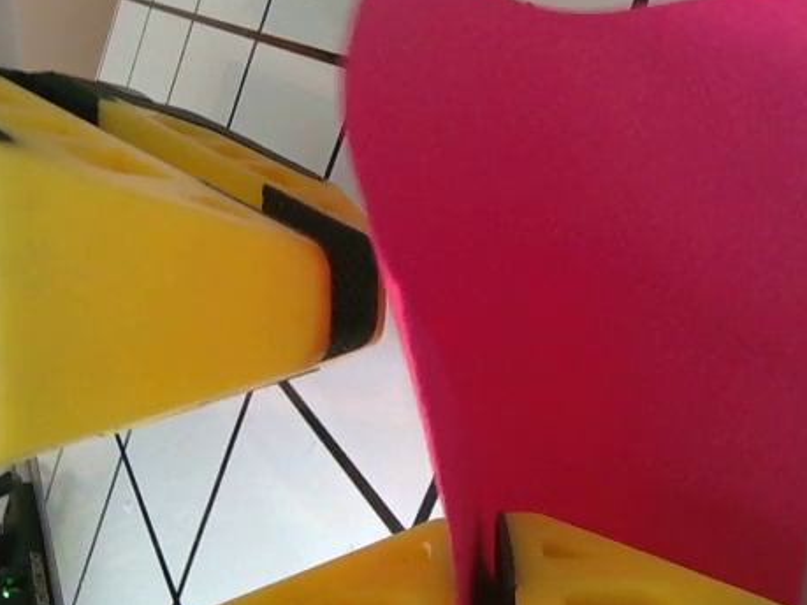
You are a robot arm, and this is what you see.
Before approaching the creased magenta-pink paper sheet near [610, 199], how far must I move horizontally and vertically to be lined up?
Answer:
right by 0.023 m; up by 0.031 m
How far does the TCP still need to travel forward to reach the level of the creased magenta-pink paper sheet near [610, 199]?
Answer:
0.055 m
